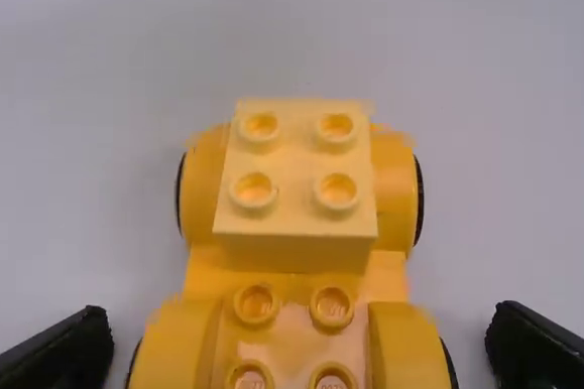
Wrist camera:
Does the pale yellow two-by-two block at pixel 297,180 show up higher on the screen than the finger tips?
yes
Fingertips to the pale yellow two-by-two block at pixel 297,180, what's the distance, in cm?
3.7 cm
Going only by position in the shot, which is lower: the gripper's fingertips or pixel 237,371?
pixel 237,371
